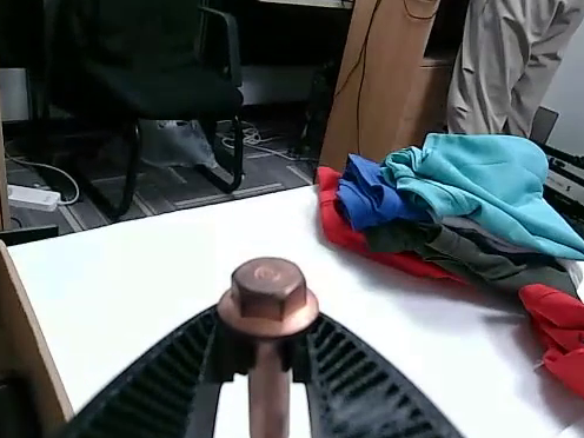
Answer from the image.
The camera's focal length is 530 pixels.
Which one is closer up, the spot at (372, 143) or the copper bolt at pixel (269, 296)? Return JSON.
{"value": "copper bolt at pixel (269, 296)"}
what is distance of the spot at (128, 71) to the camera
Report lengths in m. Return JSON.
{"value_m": 1.81}
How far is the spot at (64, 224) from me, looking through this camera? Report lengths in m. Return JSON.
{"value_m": 1.67}
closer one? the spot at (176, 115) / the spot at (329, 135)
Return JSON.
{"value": "spot at (176, 115)"}
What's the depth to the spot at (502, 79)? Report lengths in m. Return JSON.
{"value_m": 1.74}
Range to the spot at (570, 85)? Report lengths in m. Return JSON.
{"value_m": 2.34}
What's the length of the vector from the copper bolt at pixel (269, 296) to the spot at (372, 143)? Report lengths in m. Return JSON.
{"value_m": 1.94}
